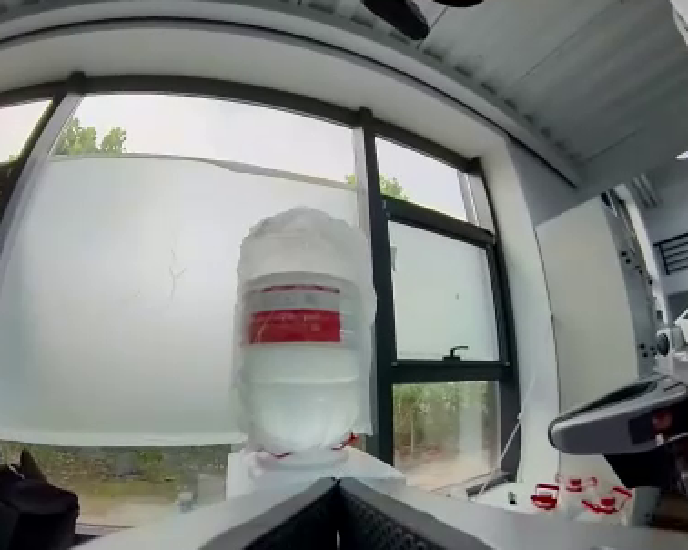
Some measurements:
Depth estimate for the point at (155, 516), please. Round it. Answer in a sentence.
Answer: The point at (155, 516) appears at a camera distance of 60cm.
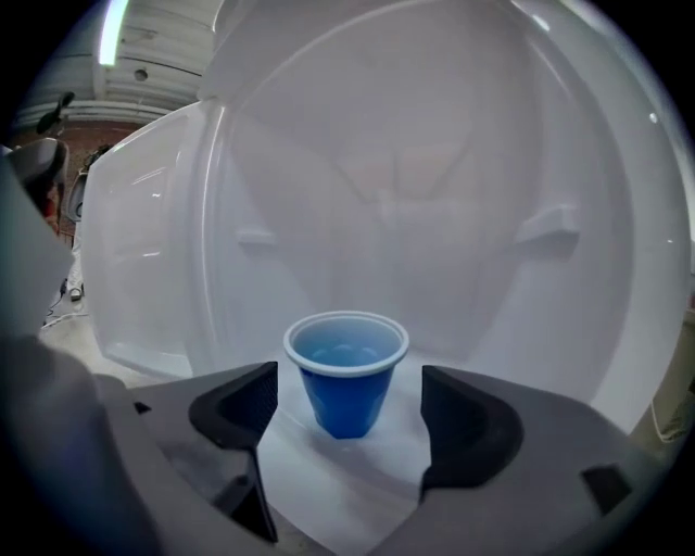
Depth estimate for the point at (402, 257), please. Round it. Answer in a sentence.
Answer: The point at (402, 257) appears at a camera distance of 20cm.
